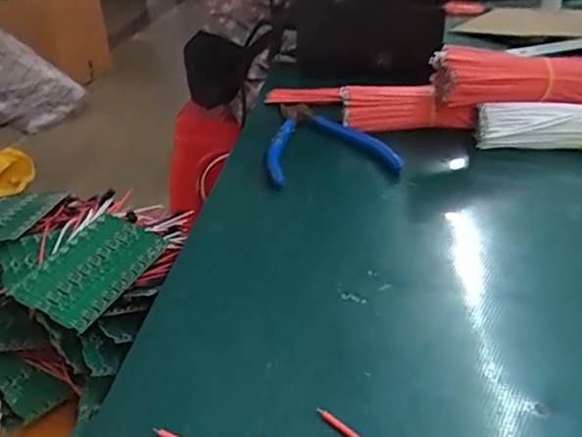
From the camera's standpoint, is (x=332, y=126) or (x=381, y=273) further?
(x=332, y=126)

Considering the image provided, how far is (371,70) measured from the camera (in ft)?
2.028

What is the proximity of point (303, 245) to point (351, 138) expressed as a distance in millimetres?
140

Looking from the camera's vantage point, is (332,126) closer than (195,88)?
Yes

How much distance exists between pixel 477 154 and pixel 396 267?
15.9 cm

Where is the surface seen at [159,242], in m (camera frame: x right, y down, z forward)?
(-0.142, 0.026, 0.618)

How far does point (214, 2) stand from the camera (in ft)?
4.110

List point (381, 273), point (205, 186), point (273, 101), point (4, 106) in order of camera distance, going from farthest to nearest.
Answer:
point (4, 106)
point (205, 186)
point (273, 101)
point (381, 273)

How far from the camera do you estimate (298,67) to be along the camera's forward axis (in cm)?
61.3

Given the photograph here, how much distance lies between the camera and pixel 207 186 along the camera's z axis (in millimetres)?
772

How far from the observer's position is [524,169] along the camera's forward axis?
1.467 feet

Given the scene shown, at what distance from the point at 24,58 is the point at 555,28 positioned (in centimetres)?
236.0

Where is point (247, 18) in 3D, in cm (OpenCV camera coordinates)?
(-9.8, -45.0, 129.1)

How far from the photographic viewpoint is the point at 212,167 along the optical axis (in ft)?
2.417

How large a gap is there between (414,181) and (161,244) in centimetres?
31.0

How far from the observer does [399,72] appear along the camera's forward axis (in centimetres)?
56.5

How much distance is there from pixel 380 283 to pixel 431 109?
20.7 cm

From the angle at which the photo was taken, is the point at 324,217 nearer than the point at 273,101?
Yes

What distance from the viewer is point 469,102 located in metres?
0.440

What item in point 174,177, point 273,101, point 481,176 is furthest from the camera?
point 174,177

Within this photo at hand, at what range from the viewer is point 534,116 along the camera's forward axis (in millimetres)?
425

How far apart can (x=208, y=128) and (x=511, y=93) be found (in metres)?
0.932

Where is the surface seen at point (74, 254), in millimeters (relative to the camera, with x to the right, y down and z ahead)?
(-227, 38, 604)
